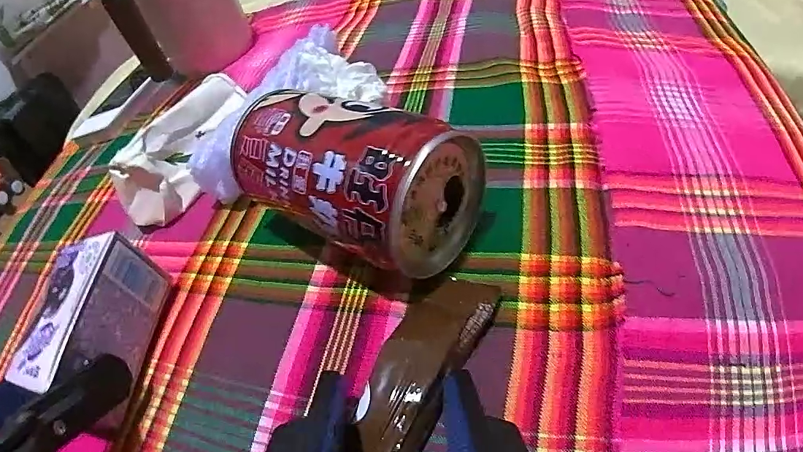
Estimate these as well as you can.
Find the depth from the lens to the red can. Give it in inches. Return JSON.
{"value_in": 4.7}

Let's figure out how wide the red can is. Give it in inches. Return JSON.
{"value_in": 1.7}

